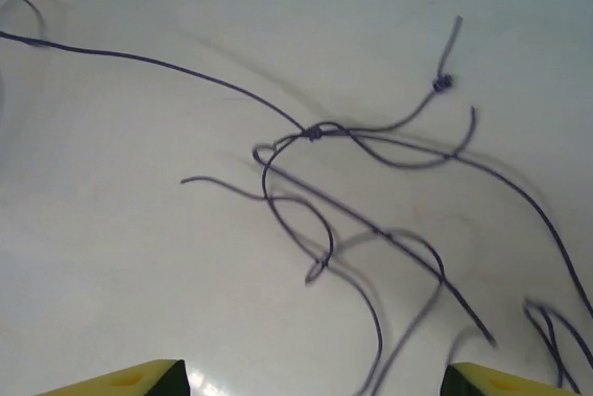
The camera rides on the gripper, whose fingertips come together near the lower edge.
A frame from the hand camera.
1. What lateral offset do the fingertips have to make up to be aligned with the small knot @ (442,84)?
Right by 6.5 centimetres
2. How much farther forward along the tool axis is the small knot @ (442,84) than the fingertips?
15.2 centimetres
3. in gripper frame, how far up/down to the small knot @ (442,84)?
Up by 4.7 centimetres
